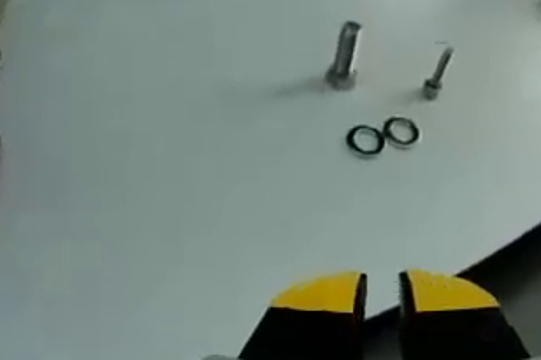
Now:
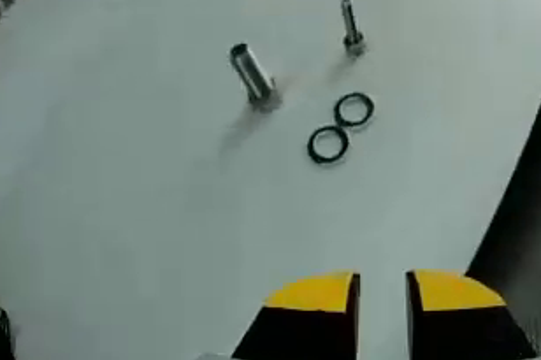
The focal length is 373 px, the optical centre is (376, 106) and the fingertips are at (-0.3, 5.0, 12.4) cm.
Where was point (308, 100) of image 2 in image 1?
[370, 103]
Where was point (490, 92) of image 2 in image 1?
[510, 189]
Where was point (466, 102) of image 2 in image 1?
[487, 183]
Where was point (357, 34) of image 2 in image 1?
[438, 82]
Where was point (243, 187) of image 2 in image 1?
[279, 125]
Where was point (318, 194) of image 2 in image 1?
[336, 174]
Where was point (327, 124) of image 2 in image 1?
[374, 126]
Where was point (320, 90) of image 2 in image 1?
[384, 102]
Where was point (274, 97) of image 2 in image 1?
[350, 81]
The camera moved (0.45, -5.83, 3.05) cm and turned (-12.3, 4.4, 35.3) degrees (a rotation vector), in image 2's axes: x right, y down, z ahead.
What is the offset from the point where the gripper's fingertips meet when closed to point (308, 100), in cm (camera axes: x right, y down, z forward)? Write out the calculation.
Match in image 1: (370, 103)
Lens distortion: small
Without the rotation = (370, 103) rotated by (12.3, -4.4, -35.3) degrees = (317, 39)
Shift in y = 39 - 100 = -61 px
Pixels from centre = 39 - 106 = -67 px
Depth = (focal length × move down - pixels from centre × move ahead) / shift = (373 × (-5.83) - (-67) × 3.05) / (-61) = (-2174.59 - (-204.35)) / (-61) = -1970.24 / (-61) = 32.3 cm
Right of the camera = (x - centre x) × depth / focal length = (308 - 376) × 32.3 / 373 = -5.9 cm
Down from the camera = (y - centre y) × depth / focal length = (100 - 106) × 32.3 / 373 = -0.5 cm
From the fingertips = (right, down, depth) - fingertips = (-5.9, -0.5, 32.3) - (-0.3, 5.0, 12.4) = (-5.6, -5.5, 19.9) cm
Would the fingertips close on that exact spot? no
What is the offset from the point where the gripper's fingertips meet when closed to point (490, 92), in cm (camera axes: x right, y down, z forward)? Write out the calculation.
Match in image 1: (510, 189)
Lens distortion: small
Without the rotation = (510, 189) rotated by (12.3, -4.4, -35.3) degrees = (479, 30)
Shift in y = 30 - 92 = -62 px
Pixels from centre = 30 - 106 = -76 px
Depth = (focal length × move down - pixels from centre × move ahead) / shift = (373 × (-5.83) - (-76) × 3.05) / (-62) = (-2174.59 - (-231.8)) / (-62) = -1942.79 / (-62) = 31.3 cm
Right of the camera ≈ 9.9 cm
Down from the camera ≈ -1.2 cm
From the fingertips = (right, down, depth) - fingertips = (9.9, -1.2, 31.3) - (-0.3, 5.0, 12.4) = (10.2, -6.2, 18.9) cm
Would the fingertips close on that exact spot? no
